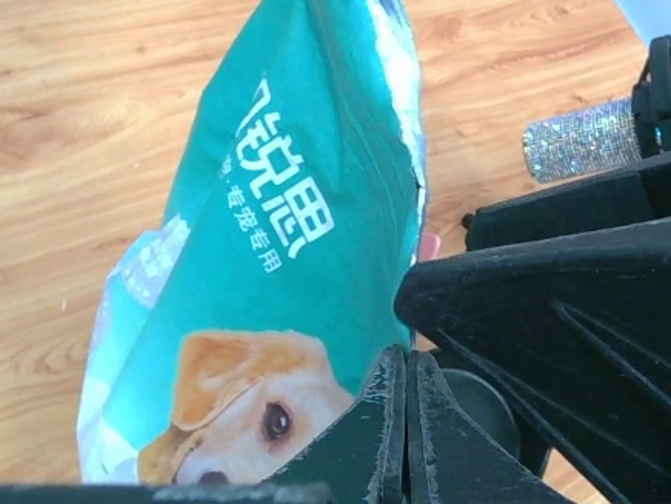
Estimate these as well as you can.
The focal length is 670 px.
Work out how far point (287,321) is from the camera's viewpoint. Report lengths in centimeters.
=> about 20.4 cm
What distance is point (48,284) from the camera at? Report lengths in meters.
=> about 0.494 m
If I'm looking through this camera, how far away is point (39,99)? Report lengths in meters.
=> about 0.555 m
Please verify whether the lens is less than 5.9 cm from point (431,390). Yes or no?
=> no
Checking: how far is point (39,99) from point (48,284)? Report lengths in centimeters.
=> about 15.7 cm
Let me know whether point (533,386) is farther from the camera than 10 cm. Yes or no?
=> yes
